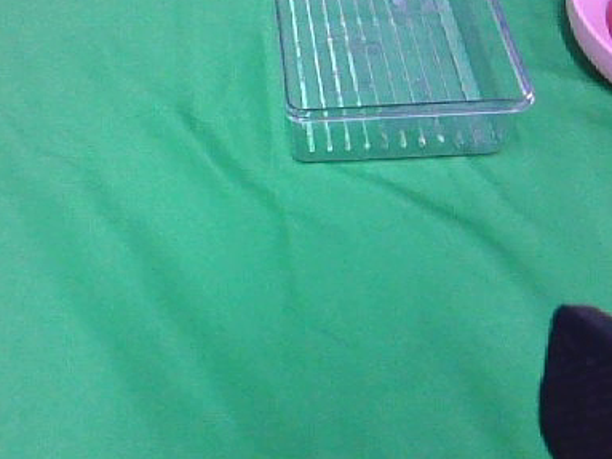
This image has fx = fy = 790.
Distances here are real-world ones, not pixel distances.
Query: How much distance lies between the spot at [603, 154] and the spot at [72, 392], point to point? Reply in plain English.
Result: Roughly 0.321 metres.
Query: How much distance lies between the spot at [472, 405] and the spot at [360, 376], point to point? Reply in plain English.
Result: Roughly 0.051 metres.
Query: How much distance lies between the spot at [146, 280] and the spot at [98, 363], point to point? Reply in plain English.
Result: Roughly 0.050 metres.
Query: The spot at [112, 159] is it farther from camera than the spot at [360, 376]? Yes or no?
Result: yes
